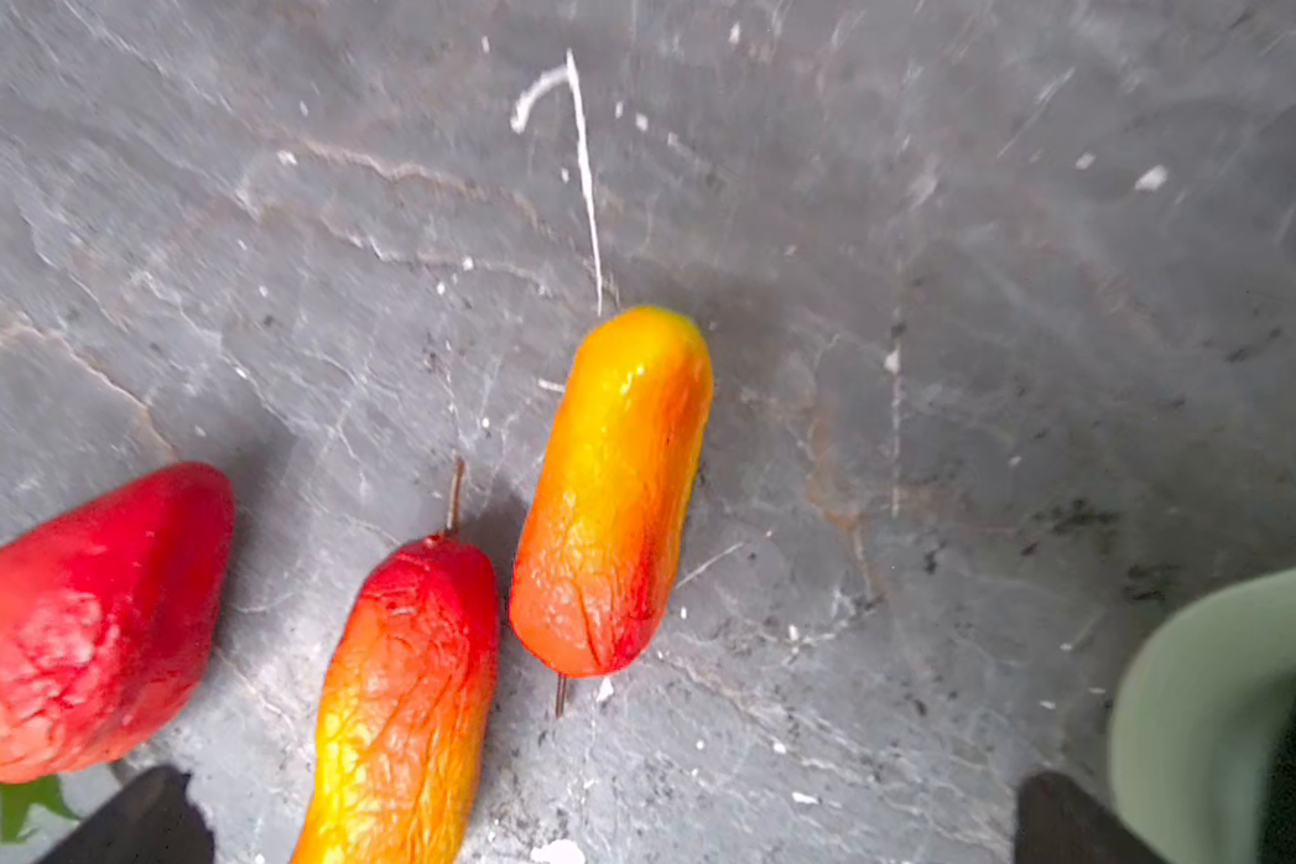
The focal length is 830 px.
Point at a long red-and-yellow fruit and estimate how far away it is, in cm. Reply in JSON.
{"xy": [623, 453], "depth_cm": 18.0}
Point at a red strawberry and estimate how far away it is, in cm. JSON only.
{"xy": [77, 624], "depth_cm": 18.4}
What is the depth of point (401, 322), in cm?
22.8
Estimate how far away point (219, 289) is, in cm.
23.7
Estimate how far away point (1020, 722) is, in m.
0.196
